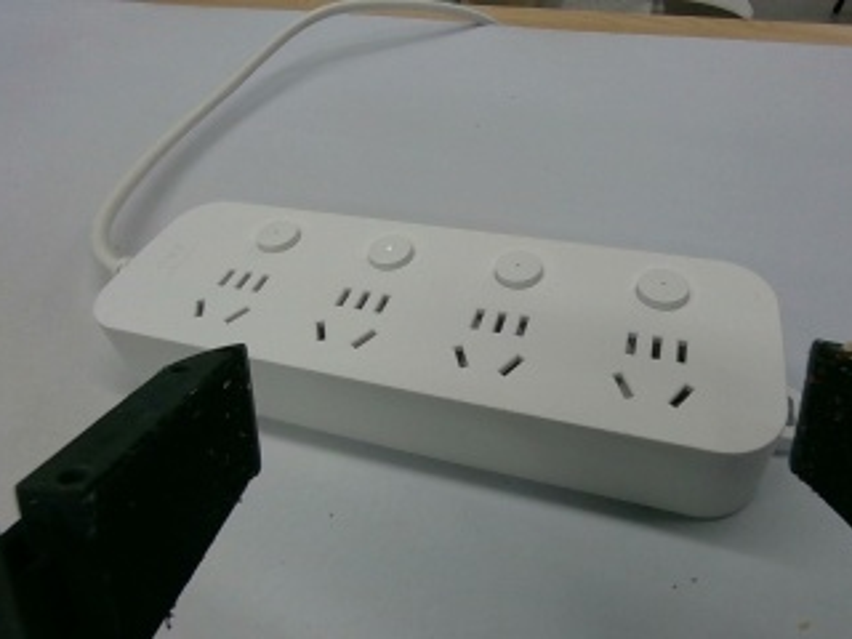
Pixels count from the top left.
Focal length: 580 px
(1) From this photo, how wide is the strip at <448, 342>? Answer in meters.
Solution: 0.071 m
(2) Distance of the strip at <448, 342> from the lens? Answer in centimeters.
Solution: 15.7 cm
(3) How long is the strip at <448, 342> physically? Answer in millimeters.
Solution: 197 mm
